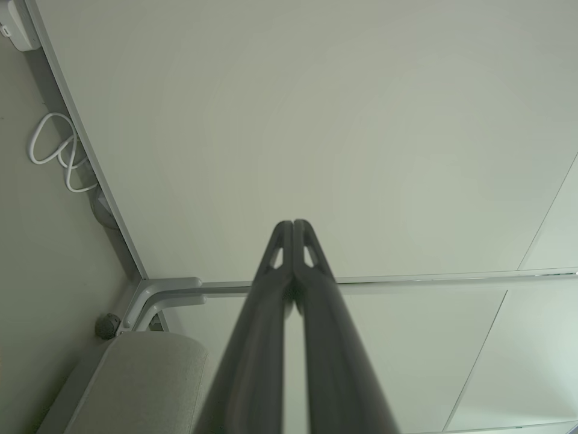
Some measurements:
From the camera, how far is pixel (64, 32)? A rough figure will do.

559 mm

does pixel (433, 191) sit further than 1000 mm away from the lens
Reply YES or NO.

NO

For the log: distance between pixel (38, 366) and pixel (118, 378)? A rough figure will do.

178 mm

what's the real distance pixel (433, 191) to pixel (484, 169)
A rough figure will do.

128 mm

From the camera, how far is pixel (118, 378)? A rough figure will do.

612 mm

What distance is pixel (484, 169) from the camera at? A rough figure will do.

695 mm

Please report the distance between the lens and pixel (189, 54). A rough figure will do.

579 mm

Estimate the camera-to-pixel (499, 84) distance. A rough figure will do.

588 mm

